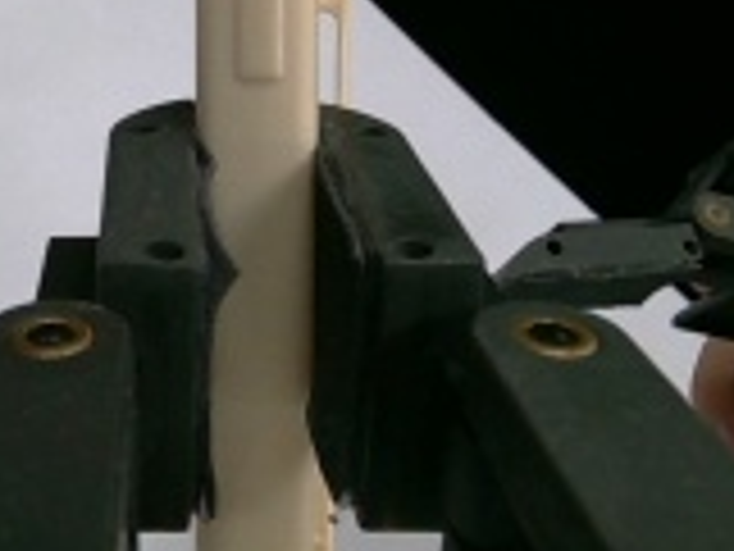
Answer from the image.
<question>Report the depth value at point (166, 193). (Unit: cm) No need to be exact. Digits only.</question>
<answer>9</answer>
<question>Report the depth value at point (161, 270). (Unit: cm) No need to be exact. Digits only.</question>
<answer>8</answer>
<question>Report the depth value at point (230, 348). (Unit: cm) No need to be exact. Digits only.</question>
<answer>10</answer>
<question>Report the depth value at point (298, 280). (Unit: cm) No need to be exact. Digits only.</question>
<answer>9</answer>
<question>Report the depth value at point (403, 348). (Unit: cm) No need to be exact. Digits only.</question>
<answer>8</answer>
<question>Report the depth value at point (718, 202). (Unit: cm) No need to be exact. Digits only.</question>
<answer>21</answer>
